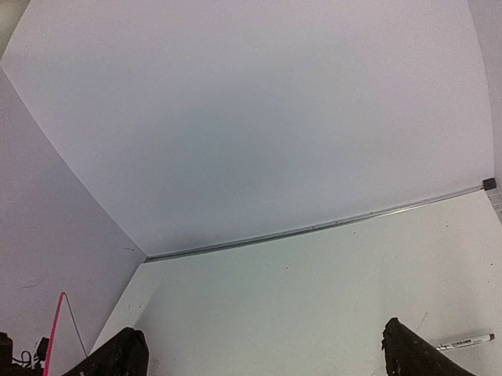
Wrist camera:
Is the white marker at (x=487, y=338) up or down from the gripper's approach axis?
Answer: Down.
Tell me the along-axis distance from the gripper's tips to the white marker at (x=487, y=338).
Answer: Approximately 4.6 inches.
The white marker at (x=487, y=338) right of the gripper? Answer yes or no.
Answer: Yes.
